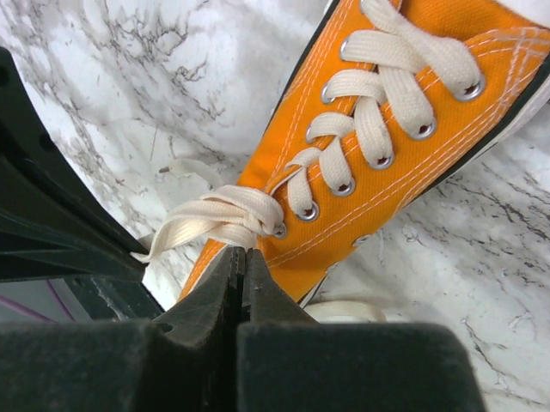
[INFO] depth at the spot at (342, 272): 0.21 m
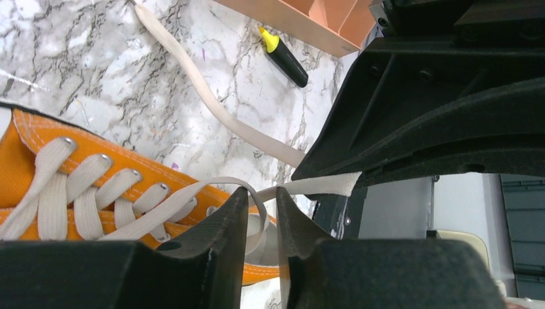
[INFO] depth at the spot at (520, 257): 1.85 m
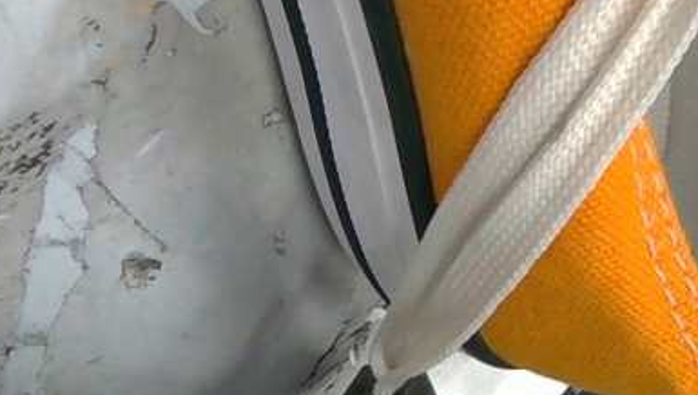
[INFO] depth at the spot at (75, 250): 0.11 m
